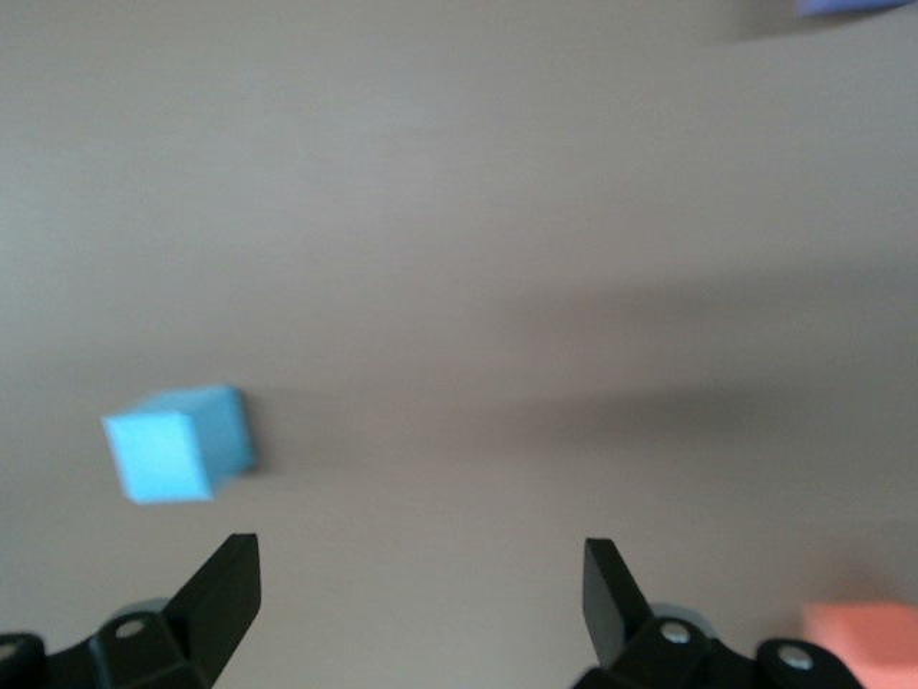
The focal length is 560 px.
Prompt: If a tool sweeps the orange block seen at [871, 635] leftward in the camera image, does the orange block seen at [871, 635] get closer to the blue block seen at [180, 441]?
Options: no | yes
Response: yes

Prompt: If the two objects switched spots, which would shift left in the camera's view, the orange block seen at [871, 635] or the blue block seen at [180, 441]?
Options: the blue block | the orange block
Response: the orange block

